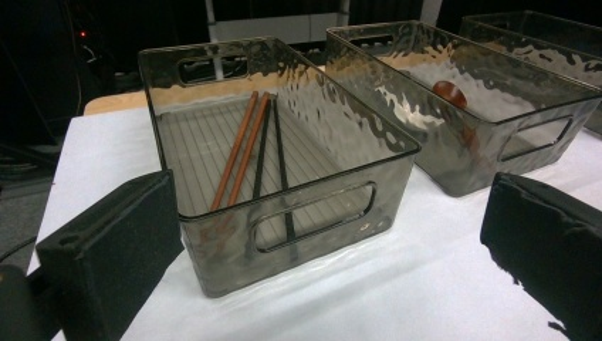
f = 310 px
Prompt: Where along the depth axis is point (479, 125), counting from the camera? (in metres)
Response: 0.229

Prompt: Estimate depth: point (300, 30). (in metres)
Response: 1.898

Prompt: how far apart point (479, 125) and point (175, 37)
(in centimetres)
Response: 165.5

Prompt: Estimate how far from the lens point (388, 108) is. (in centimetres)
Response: 32.4

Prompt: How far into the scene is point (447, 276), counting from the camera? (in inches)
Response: 8.4

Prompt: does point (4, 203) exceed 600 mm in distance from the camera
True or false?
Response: true

